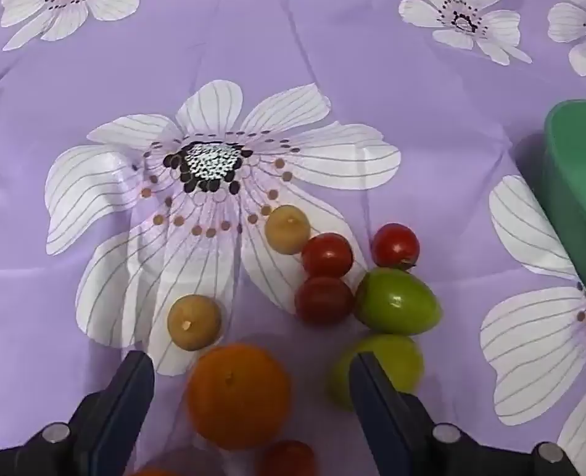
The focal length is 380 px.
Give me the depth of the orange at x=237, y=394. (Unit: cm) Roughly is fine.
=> 13cm.
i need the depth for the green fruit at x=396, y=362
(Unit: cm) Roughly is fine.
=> 16cm.
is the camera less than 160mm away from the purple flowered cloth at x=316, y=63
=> Nope.
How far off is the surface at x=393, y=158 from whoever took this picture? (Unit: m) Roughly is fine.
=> 0.25m.
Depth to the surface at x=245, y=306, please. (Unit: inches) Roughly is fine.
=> 8in.
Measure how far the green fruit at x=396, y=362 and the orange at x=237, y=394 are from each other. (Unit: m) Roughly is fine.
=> 0.07m.
